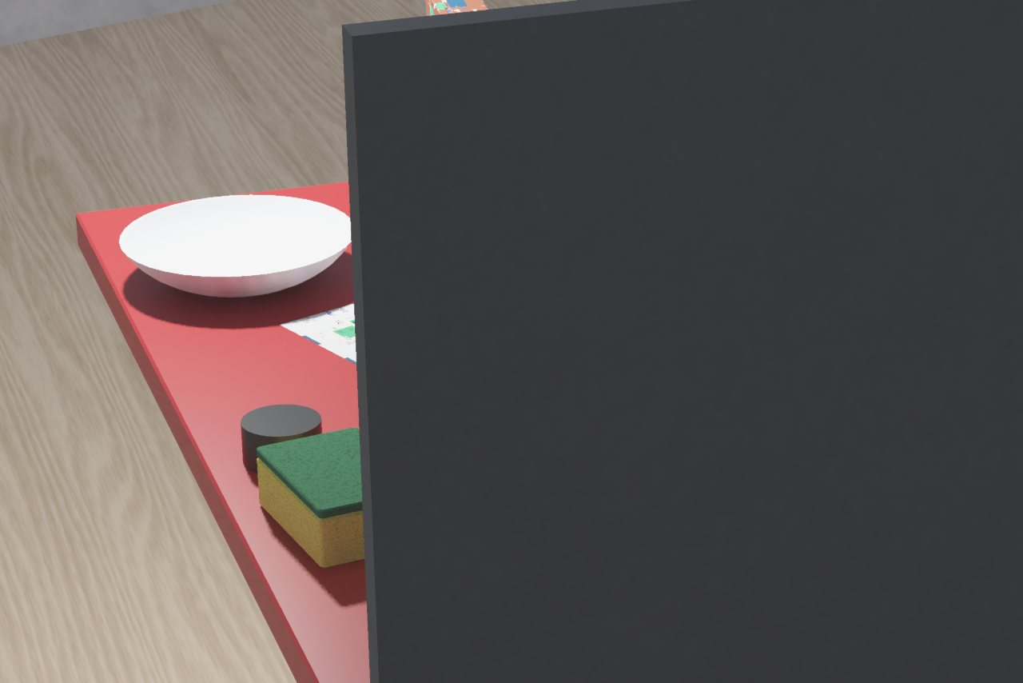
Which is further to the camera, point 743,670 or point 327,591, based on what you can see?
point 327,591

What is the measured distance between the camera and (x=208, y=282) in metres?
2.337

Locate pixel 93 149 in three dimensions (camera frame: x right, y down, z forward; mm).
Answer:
(-657, -301, 4938)

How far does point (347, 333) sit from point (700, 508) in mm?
739

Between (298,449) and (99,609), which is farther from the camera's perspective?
(99,609)

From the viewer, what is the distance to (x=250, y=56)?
5.386 meters

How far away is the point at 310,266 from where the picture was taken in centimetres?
235.4

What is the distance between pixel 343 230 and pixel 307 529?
515mm

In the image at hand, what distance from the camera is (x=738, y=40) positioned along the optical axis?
1.526m

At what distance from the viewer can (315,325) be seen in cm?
232.9

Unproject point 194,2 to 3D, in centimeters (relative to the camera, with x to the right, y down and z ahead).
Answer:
(-57.1, -60.9, 566.3)

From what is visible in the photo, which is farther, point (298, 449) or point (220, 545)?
point (220, 545)

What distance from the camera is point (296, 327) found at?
232.7 cm

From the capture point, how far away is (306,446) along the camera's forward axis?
6.648ft

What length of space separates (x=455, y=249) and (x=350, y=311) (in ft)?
2.748

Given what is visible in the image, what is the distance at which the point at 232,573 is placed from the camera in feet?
11.625

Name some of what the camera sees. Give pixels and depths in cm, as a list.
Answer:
- sponge [316,493]: 195.9 cm

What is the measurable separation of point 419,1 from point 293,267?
3382 millimetres
